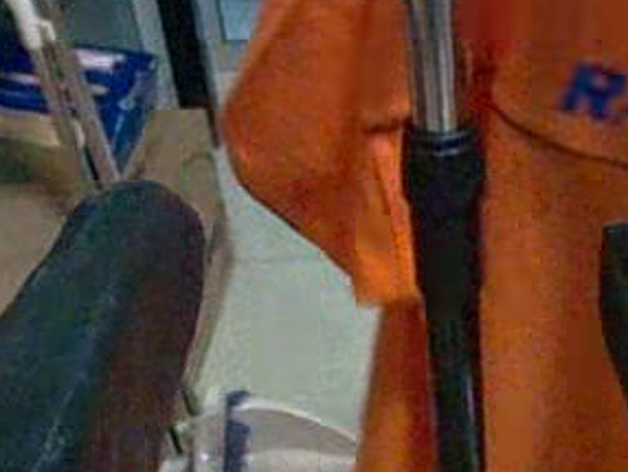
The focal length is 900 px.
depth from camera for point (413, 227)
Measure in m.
Somewhere near 0.355 m.
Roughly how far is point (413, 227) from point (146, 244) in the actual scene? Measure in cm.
I'd say 27.5 cm.
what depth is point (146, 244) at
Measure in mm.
Somewhere near 85 mm.
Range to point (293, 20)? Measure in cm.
Looks like 40.8 cm.
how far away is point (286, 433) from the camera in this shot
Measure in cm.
Close to 115.6 cm.
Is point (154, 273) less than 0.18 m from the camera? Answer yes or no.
yes
